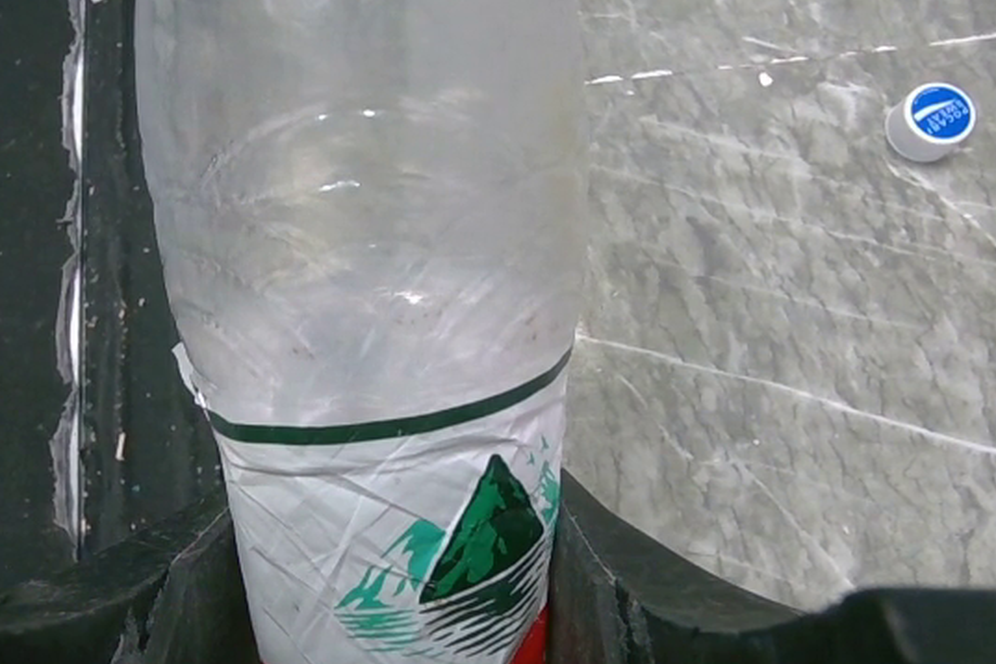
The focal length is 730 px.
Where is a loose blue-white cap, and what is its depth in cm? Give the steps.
Location: (937, 119)
Edges: (905, 98), (955, 148)
Span in the image = √((955 − 905)² + (148 − 98)²) = 71 px
True span ≈ 2.9 cm
Depth = focal length × true span ÷ span in the image = 730 × 2.9 ÷ 71 = 29.8 cm
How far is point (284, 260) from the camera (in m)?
0.076
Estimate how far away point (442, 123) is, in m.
0.077
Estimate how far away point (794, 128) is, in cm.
32.4
